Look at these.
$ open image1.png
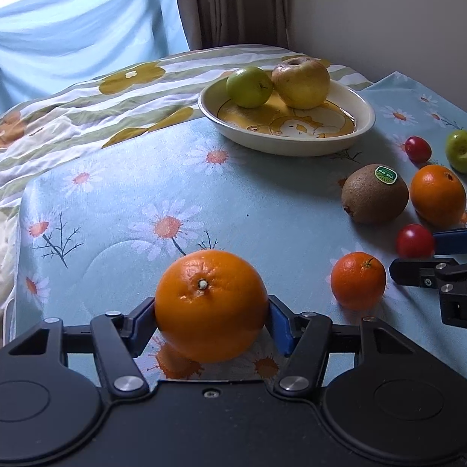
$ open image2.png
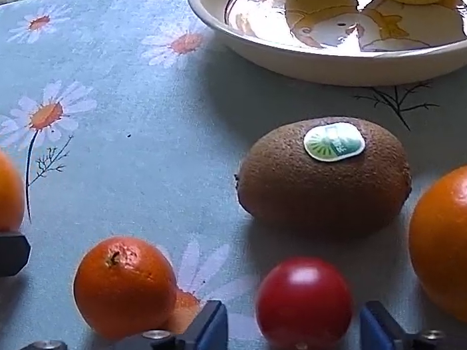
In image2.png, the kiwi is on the right.
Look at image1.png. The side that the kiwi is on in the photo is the right.
